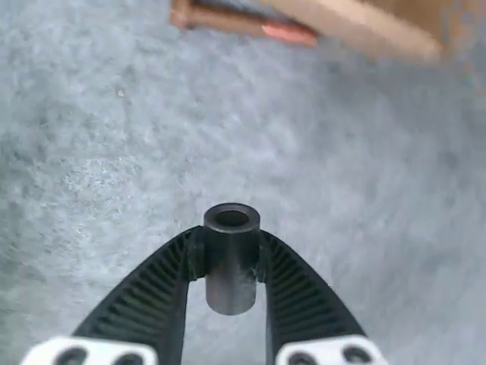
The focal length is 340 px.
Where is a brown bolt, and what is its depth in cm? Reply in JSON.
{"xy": [187, 14], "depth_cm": 16.4}
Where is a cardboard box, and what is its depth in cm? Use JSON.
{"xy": [404, 24], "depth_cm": 11.8}
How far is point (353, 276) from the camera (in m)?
0.24
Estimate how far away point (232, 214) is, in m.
0.13
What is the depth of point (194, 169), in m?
0.21
